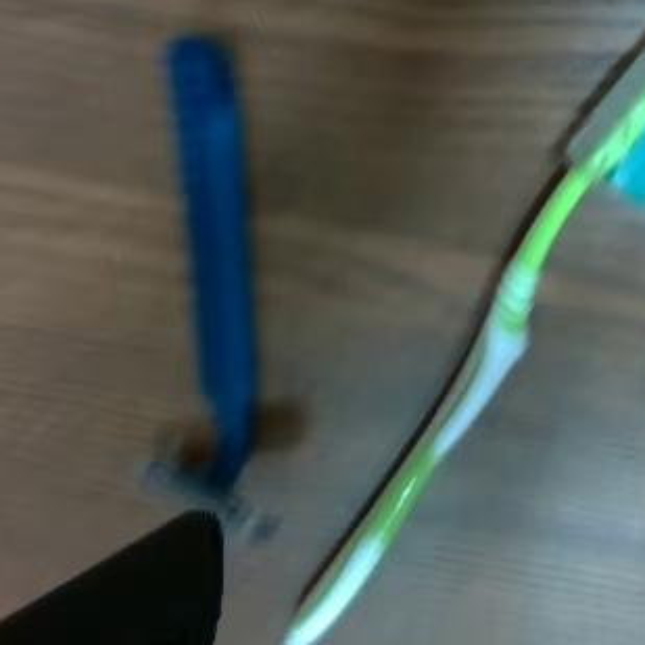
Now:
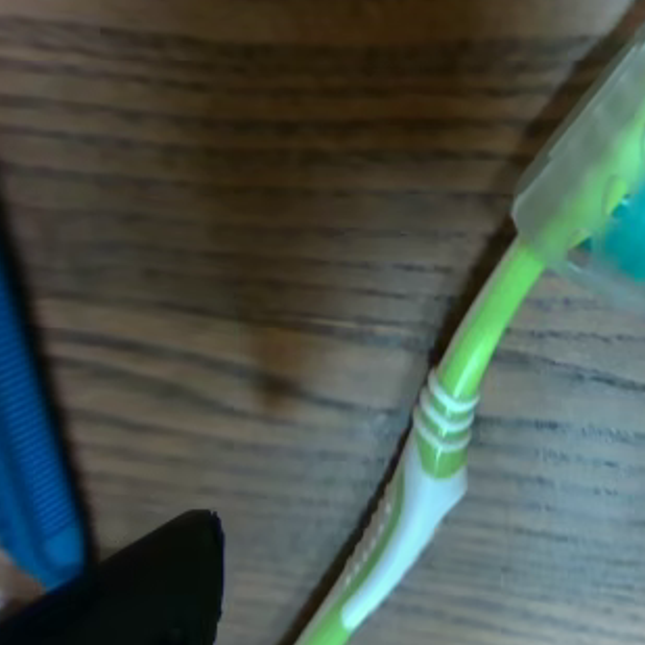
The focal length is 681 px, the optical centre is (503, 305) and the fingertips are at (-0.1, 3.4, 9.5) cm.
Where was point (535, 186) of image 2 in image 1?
[582, 135]
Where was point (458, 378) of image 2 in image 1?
[528, 262]
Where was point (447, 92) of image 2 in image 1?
[531, 84]
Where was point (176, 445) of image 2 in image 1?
[328, 322]
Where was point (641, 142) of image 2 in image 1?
[644, 106]
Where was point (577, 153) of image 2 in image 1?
[607, 114]
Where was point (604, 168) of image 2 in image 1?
[623, 120]
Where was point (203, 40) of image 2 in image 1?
[386, 49]
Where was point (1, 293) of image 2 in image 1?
[236, 207]
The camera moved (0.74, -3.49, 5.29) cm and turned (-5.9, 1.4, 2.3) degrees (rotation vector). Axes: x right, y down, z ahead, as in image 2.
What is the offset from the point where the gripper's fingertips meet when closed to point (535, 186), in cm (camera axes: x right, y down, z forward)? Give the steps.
In image 1: (582, 135)
Lens distortion: small
With the camera's turn undone = (582, 135) rotated by (5.9, -1.4, -2.3) degrees = (559, 56)
Parallax in y = 56 - 186 = -130 px
Pixels from centre = 56 - 305 = -249 px
Depth = (focal length * move down - pixels from centre * move ahead) / parallax = (681 * (-3.49) - (-249) * 5.29) / (-130) = (-2376.69 - (-1317.21)) / (-130) = -1059.48 / (-130) = 8.1 cm
Right of the camera = (x - centre x) * depth / focal length = (535 - 503) * 8.1 / 681 = 0.4 cm
Down from the camera = (y - centre y) * depth / focal length = (186 - 305) * 8.1 / 681 = -1.4 cm
From the fingertips = (right, down, depth) - fingertips = (0.4, -1.4, 8.1) - (-0.1, 3.4, 9.5) = (0.5, -4.8, -1.4) cm
Between the fingers? no
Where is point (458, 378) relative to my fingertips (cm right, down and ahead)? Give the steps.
In image 1: (528, 262)
Lens distortion: small
With the camera's turn undone = (528, 262) rotated by (5.9, -1.4, -2.3) degrees = (508, 190)
Parallax in y = 190 - 378 = -188 px
Pixels from centre = 190 - 305 = -115 px
Depth = (focal length * move down - pixels from centre * move ahead) / parallax = (681 * (-3.49) - (-115) * 5.29) / (-188) = (-2376.69 - (-608.35)) / (-188) = -1768.34 / (-188) = 9.4 cm
Right of the camera = (x - centre x) * depth / focal length = (458 - 503) * 9.4 / 681 = -0.6 cm
Down from the camera = (y - centre y) * depth / focal length = (378 - 305) * 9.4 / 681 = 1.0 cm
From the fingertips = (right, down, depth) - fingertips = (-0.6, 1.0, 9.4) - (-0.1, 3.4, 9.5) = (-0.5, -2.4, -0.1) cm
Between the fingers? no
